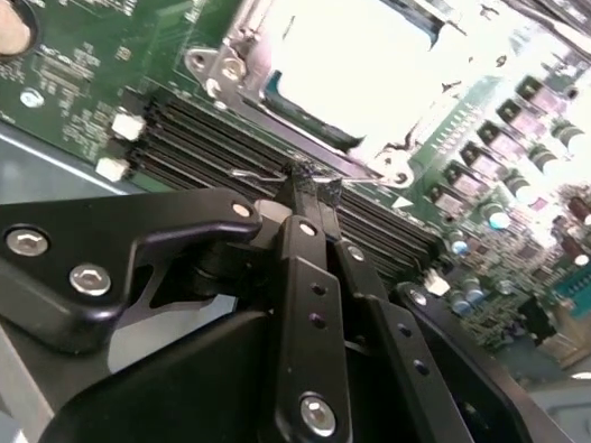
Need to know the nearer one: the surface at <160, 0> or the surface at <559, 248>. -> surface at <160, 0>
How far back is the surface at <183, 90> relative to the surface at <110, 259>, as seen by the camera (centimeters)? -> 9.4
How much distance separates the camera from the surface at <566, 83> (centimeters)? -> 16.9
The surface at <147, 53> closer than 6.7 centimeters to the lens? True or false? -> false
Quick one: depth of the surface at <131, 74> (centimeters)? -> 16.6
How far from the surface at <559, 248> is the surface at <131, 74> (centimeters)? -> 20.1
